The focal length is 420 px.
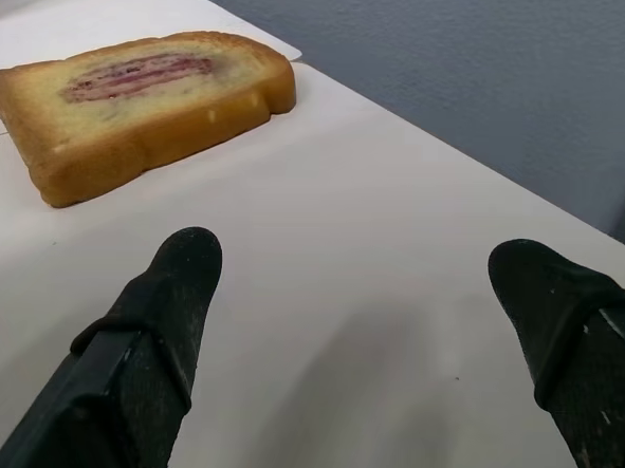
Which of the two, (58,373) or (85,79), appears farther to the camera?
(85,79)

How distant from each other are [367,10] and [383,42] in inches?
1.31

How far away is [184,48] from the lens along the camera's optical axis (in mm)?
254

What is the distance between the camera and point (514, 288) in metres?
0.094

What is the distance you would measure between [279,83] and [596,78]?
28.1 cm

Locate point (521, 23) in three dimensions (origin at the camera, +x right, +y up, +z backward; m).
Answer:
(0.170, 0.171, -0.337)

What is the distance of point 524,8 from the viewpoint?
33.0 centimetres

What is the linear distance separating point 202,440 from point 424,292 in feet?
0.259

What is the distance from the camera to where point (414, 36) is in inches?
15.23

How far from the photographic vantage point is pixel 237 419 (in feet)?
0.351

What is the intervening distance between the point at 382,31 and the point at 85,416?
41.8cm

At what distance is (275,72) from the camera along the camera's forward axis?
0.746 feet

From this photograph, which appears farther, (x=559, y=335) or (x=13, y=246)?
(x=13, y=246)

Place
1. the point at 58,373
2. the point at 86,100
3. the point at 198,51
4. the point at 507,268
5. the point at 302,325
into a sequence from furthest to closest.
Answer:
the point at 198,51 → the point at 86,100 → the point at 302,325 → the point at 507,268 → the point at 58,373

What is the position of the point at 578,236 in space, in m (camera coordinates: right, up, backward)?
(0.104, -0.001, -0.162)

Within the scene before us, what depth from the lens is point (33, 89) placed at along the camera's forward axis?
0.215 meters

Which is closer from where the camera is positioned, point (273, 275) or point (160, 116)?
point (273, 275)

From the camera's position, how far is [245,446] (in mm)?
102

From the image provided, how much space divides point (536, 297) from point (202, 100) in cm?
17.6

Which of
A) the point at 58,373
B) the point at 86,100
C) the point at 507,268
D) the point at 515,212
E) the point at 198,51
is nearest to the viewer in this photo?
the point at 58,373

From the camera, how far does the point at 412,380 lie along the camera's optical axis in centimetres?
11.5

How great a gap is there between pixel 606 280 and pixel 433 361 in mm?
57

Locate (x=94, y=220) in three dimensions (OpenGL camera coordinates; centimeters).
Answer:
(-8.4, 0.5, -16.2)
